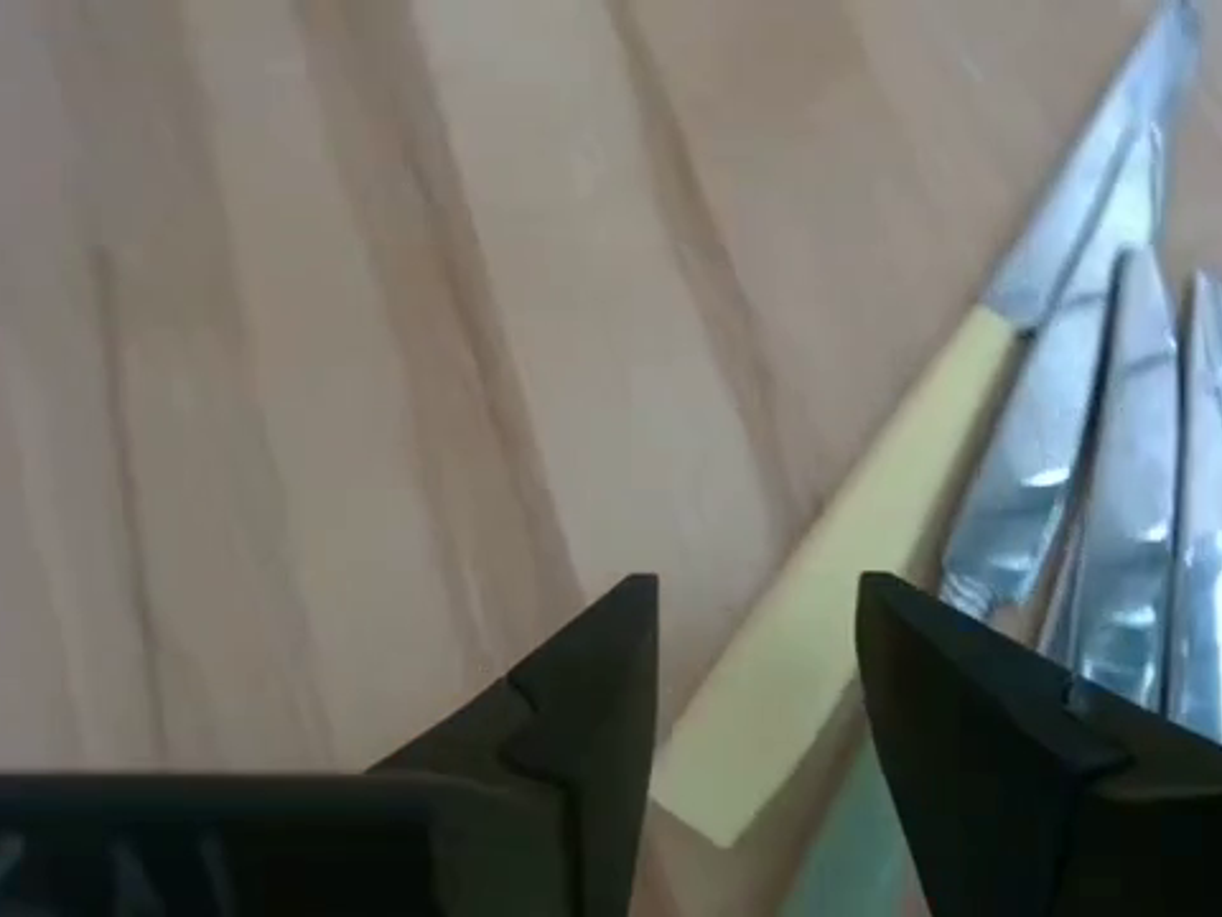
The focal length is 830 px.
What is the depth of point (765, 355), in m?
0.160
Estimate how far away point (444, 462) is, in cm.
15.0
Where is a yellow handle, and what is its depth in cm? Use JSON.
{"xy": [765, 701], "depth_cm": 14.1}
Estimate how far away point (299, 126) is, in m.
0.168
